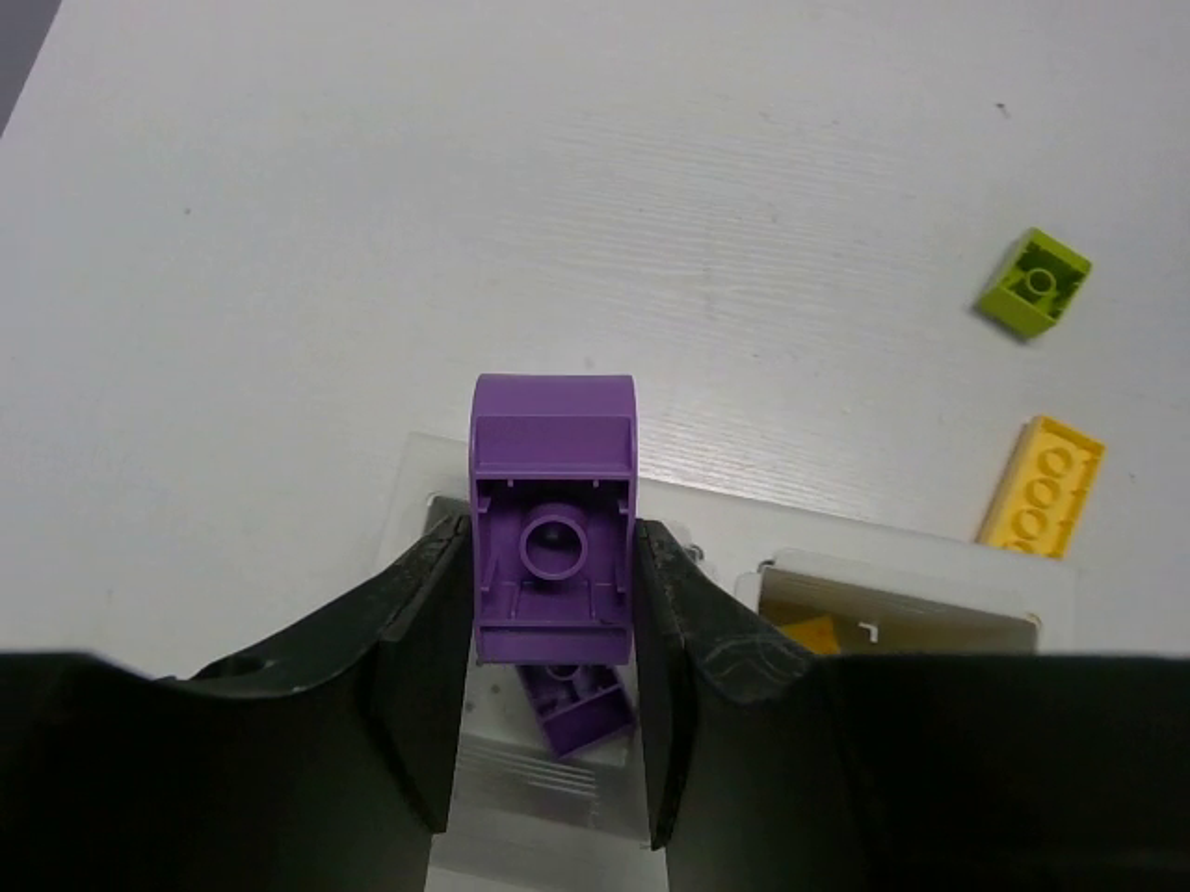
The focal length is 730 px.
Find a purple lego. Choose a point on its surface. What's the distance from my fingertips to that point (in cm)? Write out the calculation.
Where the fingertips would meet: pixel (554, 535), depth ≈ 14.9 cm
Purple lego: pixel (551, 437), depth ≈ 13.8 cm
Ahead = object depth - fingertip depth = 13.8 - 14.9 = -1.1 cm
Right of the fingertips ≈ 0.0 cm
Down from the fingertips ≈ -2.0 cm
Straight-line distance = √(ahead² + right² + down²) = √((-1.1)² + 0.0² + (-2.0)²) = 2.3 cm
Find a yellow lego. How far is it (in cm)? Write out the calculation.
Location: (1034, 511)
Edge pixels: (1004, 475), (1081, 508)
Size in the image = √((1081 - 1004)² + (508 - 475)²) = 84 px
Actual size ≈ 3.6 cm
Depth = focal length × actual size / size in the image = 730 × 3.6 / 84 = 31.3 cm
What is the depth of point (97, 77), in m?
0.38
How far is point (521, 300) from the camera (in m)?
0.35
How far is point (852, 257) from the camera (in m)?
0.36
